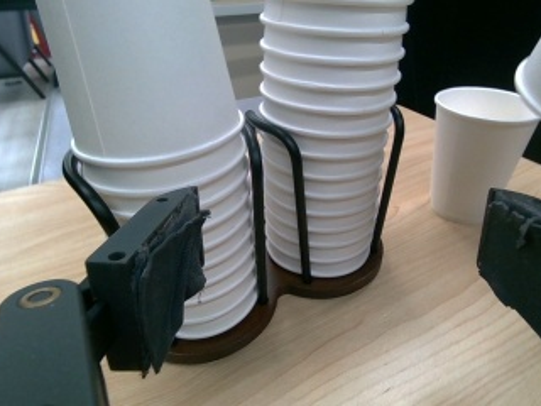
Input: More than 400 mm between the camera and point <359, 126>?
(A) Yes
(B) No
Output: (B) No
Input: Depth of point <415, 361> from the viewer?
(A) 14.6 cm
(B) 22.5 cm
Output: (B) 22.5 cm
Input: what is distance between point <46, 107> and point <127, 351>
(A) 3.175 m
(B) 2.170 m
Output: (A) 3.175 m
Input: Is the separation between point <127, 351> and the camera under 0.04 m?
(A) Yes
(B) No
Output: (B) No
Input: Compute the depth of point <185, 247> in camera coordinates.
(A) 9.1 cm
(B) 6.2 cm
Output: (A) 9.1 cm
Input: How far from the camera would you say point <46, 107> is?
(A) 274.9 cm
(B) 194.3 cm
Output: (A) 274.9 cm
